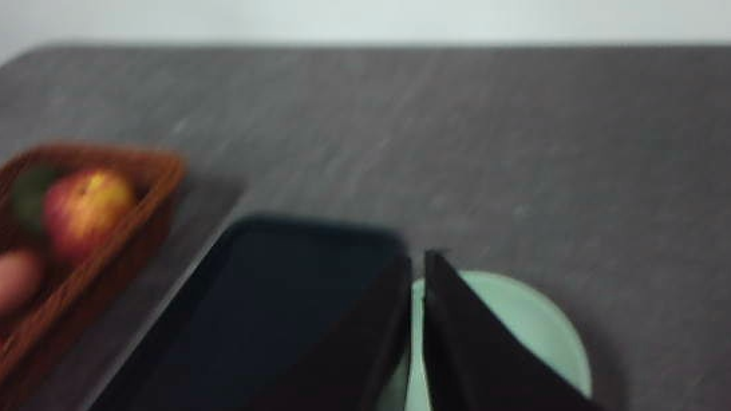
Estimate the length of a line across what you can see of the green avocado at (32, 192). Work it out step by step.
Physical size ≈ 5.6 cm
Edges: (23, 225), (41, 164)
Apparent size = √((41 − 23)² + (225 − 164)²) = 64 px
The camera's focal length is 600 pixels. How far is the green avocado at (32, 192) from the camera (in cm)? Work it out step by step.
Distance = focal length × physical size / apparent size = 600 × 5.6 / 64 = 52.5 cm
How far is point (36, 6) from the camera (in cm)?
94.2
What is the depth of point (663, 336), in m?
0.385
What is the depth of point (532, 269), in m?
0.445
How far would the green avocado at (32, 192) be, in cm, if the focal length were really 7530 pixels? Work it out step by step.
Distance = focal length × physical size / apparent size = 7530 × 5.6 / 64 = 658.9 cm
